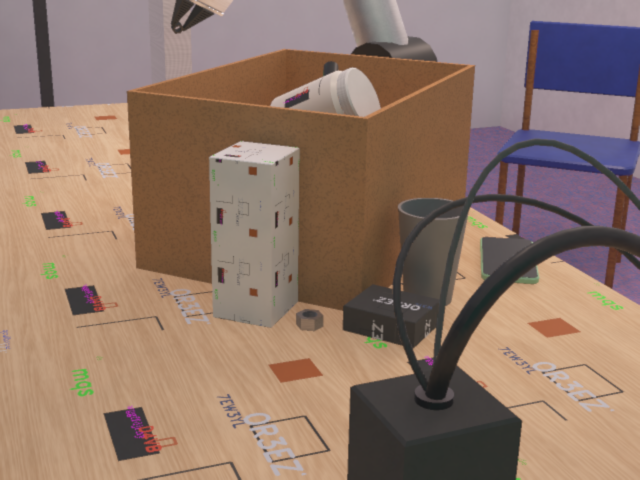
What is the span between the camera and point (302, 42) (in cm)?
485.0

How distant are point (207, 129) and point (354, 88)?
0.570 feet

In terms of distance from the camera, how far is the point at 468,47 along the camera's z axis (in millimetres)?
5258

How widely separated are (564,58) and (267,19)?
1.944 metres

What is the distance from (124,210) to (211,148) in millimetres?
360

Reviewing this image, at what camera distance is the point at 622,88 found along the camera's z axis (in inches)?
125.82

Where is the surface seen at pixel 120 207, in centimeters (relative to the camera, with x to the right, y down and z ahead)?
(-29.6, -4.8, 135.8)

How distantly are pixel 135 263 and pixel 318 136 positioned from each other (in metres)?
0.321

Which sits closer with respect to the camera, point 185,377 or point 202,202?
point 185,377

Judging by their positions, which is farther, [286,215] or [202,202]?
[202,202]

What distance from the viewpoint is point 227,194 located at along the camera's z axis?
0.944 metres

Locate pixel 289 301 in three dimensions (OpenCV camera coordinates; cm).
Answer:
(-3.4, 6.8, 101.6)

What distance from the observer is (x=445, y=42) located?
17.021 ft

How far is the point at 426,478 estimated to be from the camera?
502 mm

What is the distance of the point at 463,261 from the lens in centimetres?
117.4

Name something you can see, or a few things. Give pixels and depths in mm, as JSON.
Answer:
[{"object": "box", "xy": [380, 317], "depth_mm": 945}, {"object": "cup", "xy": [429, 247], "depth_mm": 1000}]

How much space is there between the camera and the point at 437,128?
1.166 metres
